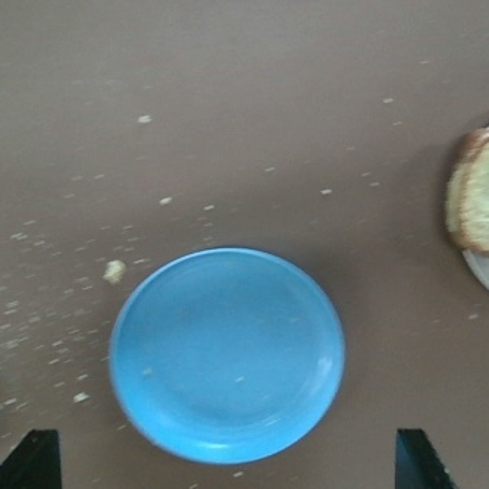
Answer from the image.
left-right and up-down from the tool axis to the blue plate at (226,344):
left by 25mm and down by 71mm
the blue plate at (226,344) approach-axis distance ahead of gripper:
334mm
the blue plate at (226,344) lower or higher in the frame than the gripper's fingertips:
higher
